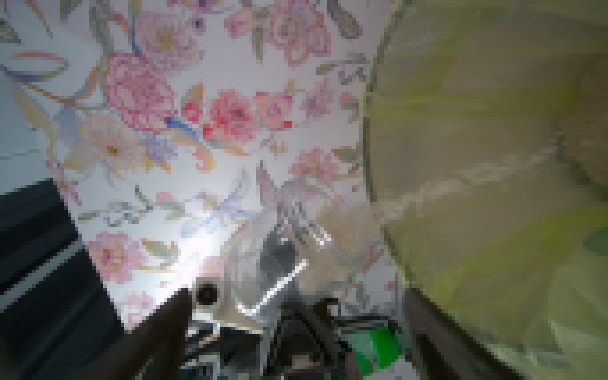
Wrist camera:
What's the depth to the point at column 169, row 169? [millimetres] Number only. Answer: 559
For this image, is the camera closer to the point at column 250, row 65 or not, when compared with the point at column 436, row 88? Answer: No.
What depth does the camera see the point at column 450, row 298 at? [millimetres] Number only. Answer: 157
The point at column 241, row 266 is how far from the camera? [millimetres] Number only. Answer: 153
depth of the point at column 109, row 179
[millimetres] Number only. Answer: 546
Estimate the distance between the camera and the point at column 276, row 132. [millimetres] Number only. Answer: 566
